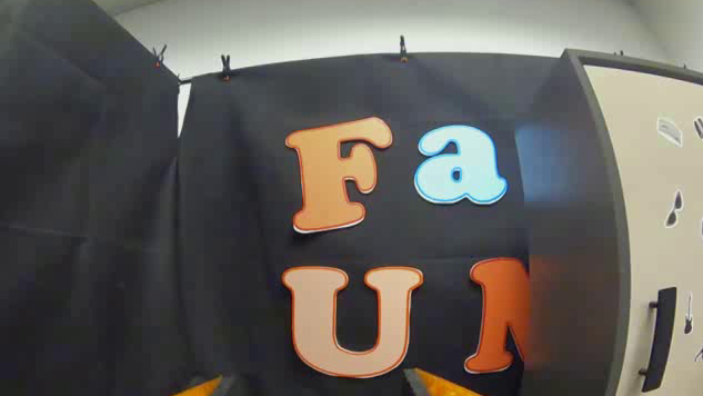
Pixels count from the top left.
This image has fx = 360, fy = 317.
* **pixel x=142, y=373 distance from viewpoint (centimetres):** 60.2
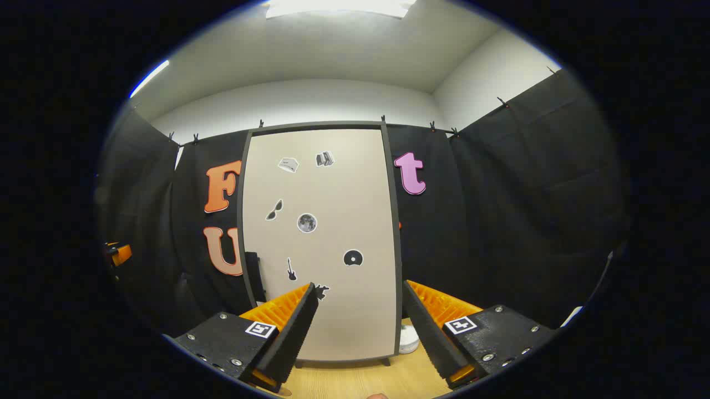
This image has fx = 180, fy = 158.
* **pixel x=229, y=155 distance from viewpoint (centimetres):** 86.5
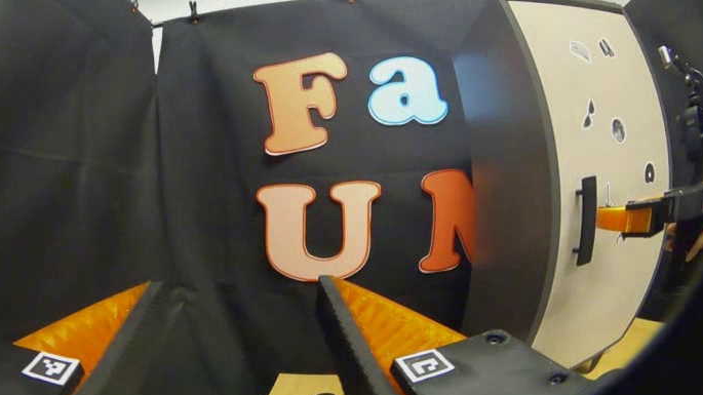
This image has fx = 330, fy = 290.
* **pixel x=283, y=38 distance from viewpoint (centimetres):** 92.2
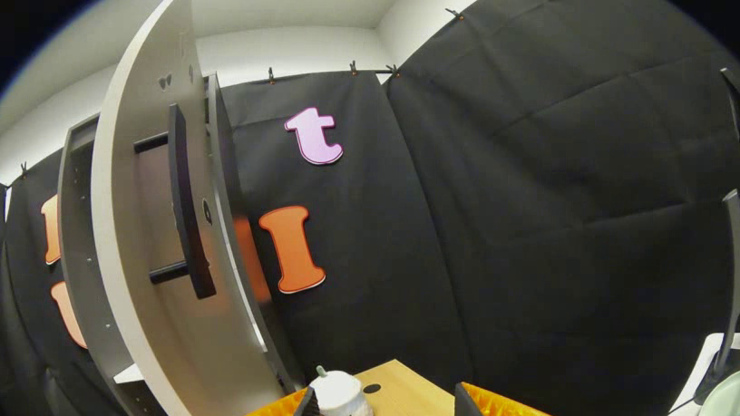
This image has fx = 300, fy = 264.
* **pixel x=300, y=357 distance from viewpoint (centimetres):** 74.1
